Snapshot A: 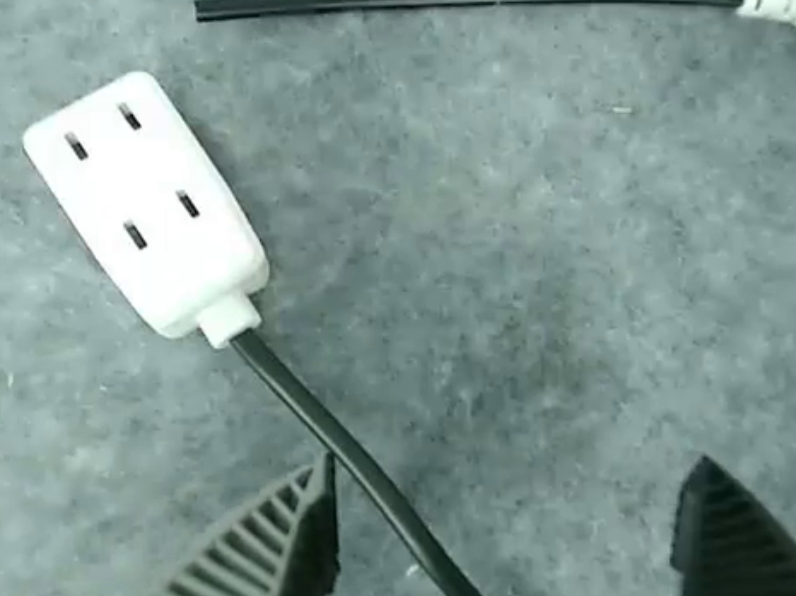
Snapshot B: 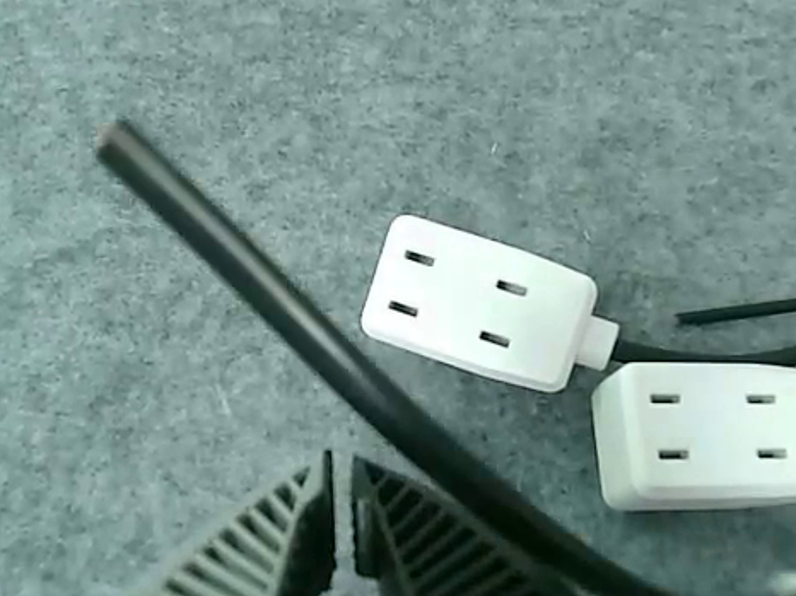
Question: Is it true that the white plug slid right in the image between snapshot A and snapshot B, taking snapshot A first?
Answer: yes

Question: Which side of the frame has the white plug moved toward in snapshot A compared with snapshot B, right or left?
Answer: left

